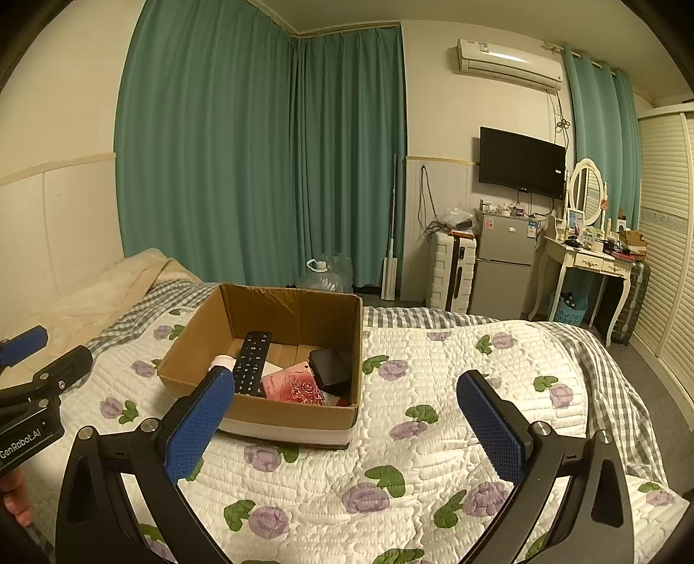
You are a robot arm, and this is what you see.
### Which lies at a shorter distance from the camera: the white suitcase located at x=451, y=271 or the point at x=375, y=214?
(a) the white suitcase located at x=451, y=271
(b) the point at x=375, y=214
(a) the white suitcase located at x=451, y=271

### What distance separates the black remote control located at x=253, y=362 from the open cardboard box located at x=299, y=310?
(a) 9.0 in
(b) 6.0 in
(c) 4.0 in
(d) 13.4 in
(c) 4.0 in

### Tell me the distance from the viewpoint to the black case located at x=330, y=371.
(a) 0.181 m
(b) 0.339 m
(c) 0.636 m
(b) 0.339 m

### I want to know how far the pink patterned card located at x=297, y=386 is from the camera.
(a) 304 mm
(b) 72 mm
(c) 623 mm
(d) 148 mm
(a) 304 mm

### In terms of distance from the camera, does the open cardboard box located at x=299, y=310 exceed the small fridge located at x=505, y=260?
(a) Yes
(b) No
(b) No

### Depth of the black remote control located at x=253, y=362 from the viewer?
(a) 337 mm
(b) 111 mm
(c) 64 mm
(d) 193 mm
(a) 337 mm

